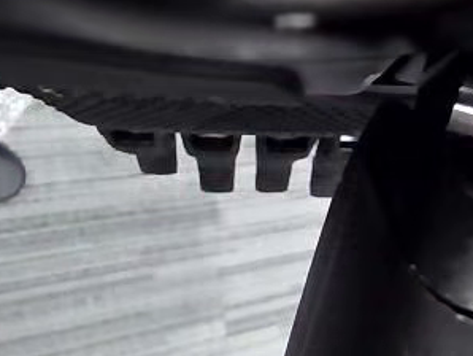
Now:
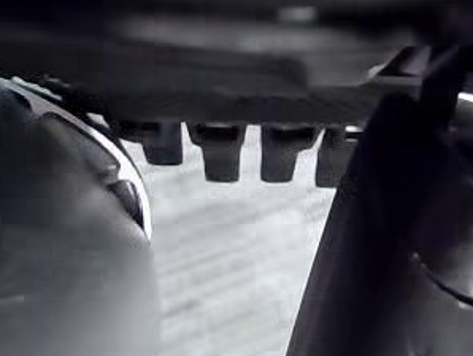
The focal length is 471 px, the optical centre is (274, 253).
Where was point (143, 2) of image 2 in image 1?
on the gripper
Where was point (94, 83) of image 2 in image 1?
on the gripper
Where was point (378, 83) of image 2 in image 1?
on the gripper
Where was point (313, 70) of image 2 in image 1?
on the gripper
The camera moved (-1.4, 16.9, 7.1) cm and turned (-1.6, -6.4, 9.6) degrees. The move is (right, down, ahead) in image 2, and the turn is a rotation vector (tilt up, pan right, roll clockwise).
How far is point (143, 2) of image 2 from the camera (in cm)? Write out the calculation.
Match in image 1: it moves with the camera, so can't triangulate
Depth by eye ≈ 4.7 cm
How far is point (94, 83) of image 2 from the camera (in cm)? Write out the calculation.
Match in image 1: it moves with the camera, so can't triangulate
Depth by eye ≈ 6.2 cm
